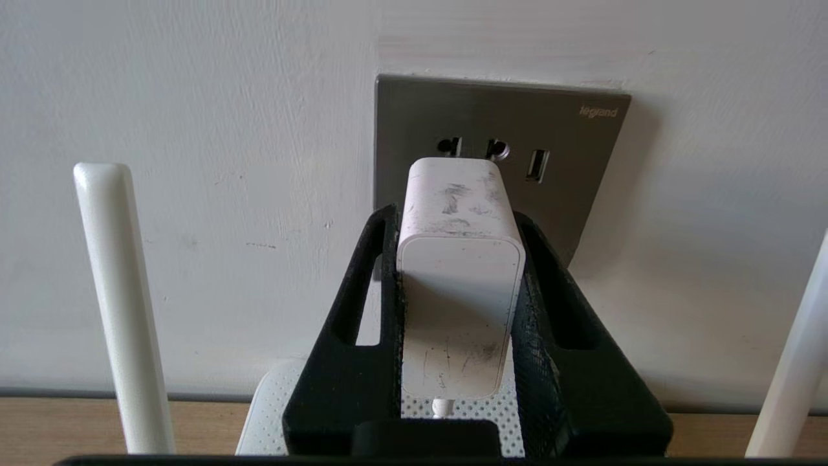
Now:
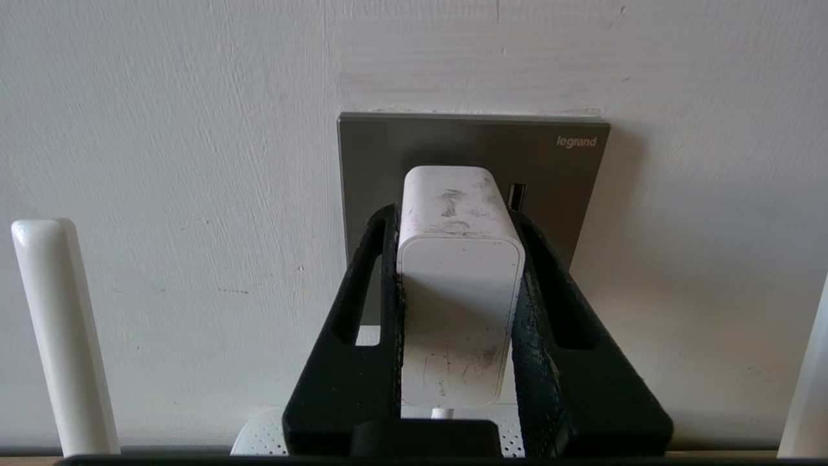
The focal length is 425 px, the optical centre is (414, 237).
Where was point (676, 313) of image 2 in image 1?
[678, 283]
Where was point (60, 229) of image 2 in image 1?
[118, 173]
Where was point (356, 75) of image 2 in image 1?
[393, 38]
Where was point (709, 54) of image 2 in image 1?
[731, 32]
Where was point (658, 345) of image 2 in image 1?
[659, 313]
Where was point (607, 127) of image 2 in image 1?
[627, 98]
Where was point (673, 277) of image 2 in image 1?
[677, 248]
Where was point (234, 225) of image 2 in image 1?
[266, 181]
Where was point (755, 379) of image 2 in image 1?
[746, 349]
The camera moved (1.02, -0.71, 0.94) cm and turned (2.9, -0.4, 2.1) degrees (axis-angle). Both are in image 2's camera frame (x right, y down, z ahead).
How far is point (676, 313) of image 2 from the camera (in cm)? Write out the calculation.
Match in image 1: (678, 283)
Lens distortion: small
With the camera's turn undone = (678, 283) rotated by (-2.9, 0.4, -2.1) degrees = (686, 295)
Shift in y = 295 - 313 = -18 px
Pixels from centre = 295 - 237 = 58 px
Depth = (focal length * move down - pixels from centre * move ahead) / shift = (425 * (-0.71) - 58 * 0.94) / (-18) = (-301.75 - 54.52) / (-18) = -356.27 / (-18) = 19.8 cm
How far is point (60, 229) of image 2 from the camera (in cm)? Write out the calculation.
Match in image 1: (118, 173)
Lens distortion: small
With the camera's turn undone = (118, 173) rotated by (-2.9, 0.4, -2.1) degrees = (122, 206)
Shift in x = 122 - 60 = 62 px
Pixels from centre = 122 - 414 = -292 px
Depth = (focal length * move right - pixels from centre * move ahead) / shift = (425 * 1.02 - (-292) * 0.94) / 62 = (433.5 - (-274.48)) / 62 = 707.98 / 62 = 11.4 cm
